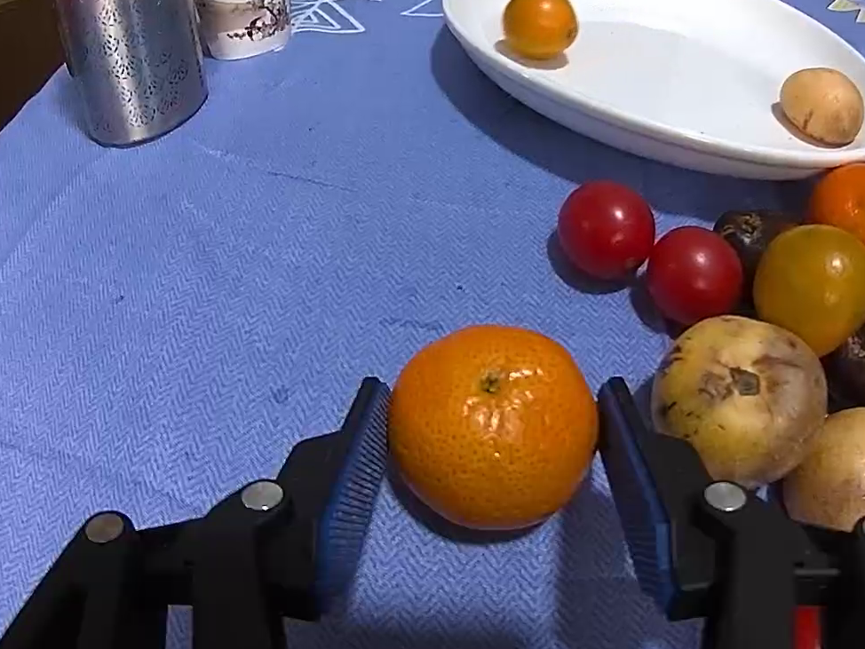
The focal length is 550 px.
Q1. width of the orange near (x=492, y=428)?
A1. roughly 43 mm

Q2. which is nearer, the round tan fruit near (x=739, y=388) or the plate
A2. The round tan fruit is in front.

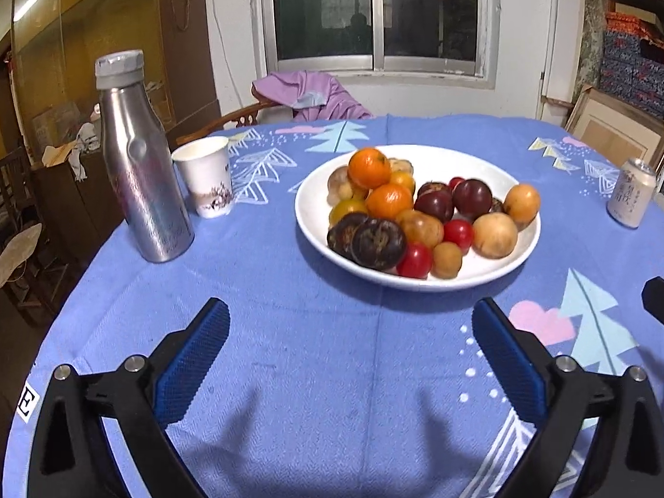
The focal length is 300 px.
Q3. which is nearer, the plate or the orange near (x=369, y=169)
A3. The orange is in front.

